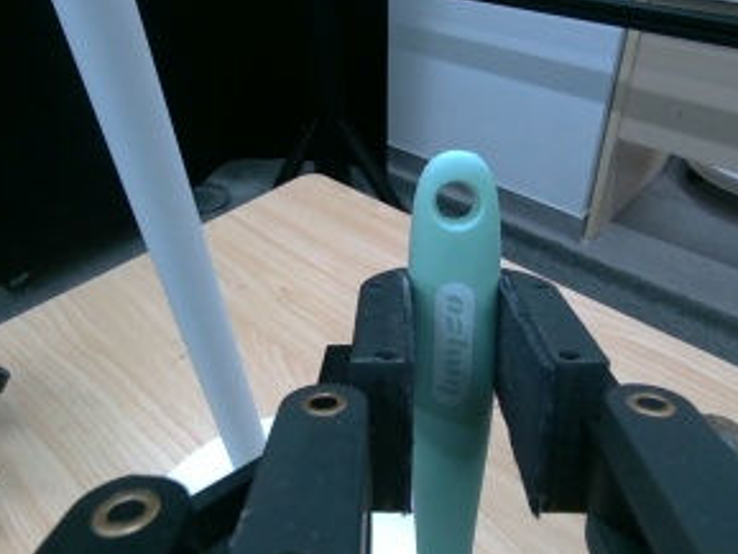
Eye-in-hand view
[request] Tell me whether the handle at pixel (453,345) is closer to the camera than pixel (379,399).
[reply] no
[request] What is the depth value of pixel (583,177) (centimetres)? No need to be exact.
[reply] Around 150 cm.
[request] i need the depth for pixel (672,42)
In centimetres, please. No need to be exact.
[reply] Maybe 122 cm.
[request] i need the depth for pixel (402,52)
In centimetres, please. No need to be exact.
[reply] Approximately 172 cm.
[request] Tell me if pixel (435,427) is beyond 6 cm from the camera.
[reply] yes
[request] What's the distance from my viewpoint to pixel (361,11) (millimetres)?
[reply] That's 1513 mm.
